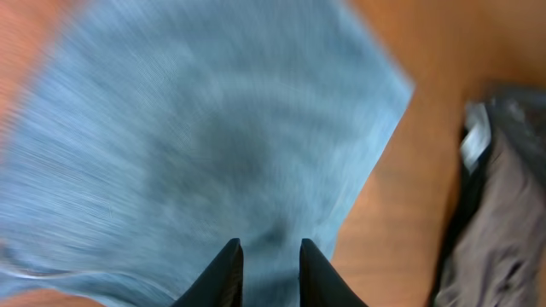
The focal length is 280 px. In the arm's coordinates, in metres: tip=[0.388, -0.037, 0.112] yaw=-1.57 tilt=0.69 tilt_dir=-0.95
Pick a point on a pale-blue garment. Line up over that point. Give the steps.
Pale-blue garment: pixel (203, 124)
Spot straight below the gripper: (173, 188)
Offset right in the image ≈ 0.023 m
Offset up in the image ≈ 0.047 m
Image right, in the arm's axes = (cos(yaw), sin(yaw)) = (cos(-1.57), sin(-1.57)) = (0.001, -1.000)
Image up, in the arm's axes = (-sin(yaw), cos(yaw)) = (1.000, 0.001)
Move = offset right × image right + offset up × image up = 0.023 × (0.001, -1.000) + 0.047 × (1.000, 0.001) = (0.047, -0.023) m
Goal = tip + move = (0.388, -0.037) + (0.047, -0.023) = (0.435, -0.060) m
Length of the move = √(0.047² + (-0.023)²) = 0.052 m
Lined up already (within 0.02 m)? 0.052 ≥ 0.02, so no
